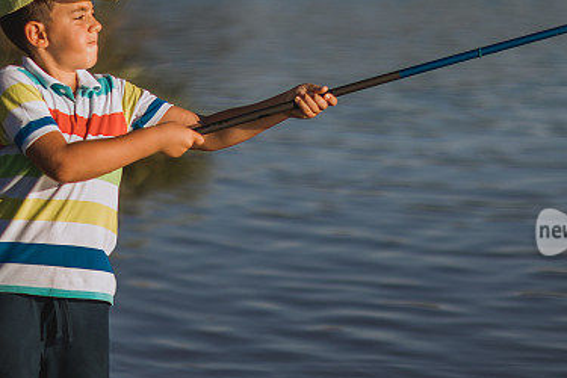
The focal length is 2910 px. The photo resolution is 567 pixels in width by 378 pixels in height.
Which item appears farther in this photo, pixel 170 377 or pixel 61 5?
pixel 170 377

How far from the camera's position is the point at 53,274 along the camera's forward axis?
8048 mm

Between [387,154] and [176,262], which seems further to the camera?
[387,154]

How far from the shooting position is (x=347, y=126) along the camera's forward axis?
2805 centimetres

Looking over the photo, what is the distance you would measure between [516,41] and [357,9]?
4529cm

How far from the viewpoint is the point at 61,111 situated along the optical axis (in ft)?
26.6

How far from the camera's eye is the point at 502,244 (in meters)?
17.9

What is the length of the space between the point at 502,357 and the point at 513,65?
22260 mm

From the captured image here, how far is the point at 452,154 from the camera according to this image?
24109 millimetres

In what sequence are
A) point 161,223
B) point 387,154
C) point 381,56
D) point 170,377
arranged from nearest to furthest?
point 170,377 → point 161,223 → point 387,154 → point 381,56

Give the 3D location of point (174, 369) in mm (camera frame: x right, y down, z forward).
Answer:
(-504, 837, 13471)

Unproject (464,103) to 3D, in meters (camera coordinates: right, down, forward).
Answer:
(1.86, -0.87, 29.82)

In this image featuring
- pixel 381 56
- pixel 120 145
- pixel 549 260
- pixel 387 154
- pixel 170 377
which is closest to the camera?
pixel 120 145

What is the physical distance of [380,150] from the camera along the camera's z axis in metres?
25.0

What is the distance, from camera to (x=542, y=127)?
26.3 meters

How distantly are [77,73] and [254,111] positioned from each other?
0.52 m

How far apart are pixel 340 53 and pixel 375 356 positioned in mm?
26218

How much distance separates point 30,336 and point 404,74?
1.38 meters

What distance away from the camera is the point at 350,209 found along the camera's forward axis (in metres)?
20.3

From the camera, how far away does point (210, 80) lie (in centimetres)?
3521

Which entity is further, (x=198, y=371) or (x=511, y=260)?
(x=511, y=260)

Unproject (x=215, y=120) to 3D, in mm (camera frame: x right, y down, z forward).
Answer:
(-198, -200, 8487)

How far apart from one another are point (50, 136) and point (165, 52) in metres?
35.5
